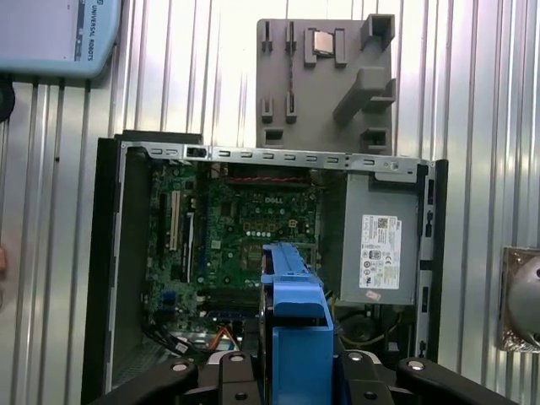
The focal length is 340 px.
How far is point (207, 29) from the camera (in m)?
0.52
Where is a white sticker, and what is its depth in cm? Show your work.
Location: (381, 229)
Endpoints: (378, 288), (381, 216)
Size in the image = √((381 - 378)² + (288 - 216)²) = 72 px
Physical size ≈ 7.6 cm
Depth = focal length × physical size / size in the image = 340 × 7.6 / 72 = 35.9 cm
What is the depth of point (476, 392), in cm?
9.5
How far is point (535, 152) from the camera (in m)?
0.52
